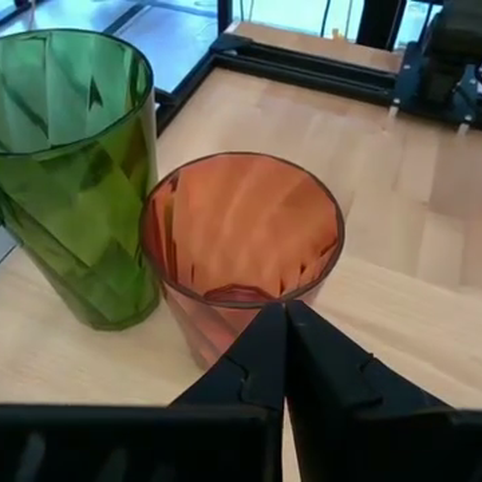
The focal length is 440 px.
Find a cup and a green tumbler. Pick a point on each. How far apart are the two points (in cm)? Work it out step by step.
Cup: pixel (244, 218), depth ~ 23.1 cm
Green tumbler: pixel (35, 105), depth ~ 21.4 cm
Difference across the image ~ 11.8 cm
Depth difference = 23.1 - 21.4 = 1.7 cm
Distance = sqrt(difference across the image**2 + depth difference**2) = sqrt(11.8**2 + 1.7**2) = 11.9 cm
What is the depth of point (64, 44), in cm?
20.4
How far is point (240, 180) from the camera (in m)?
0.214
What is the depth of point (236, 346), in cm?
7.9
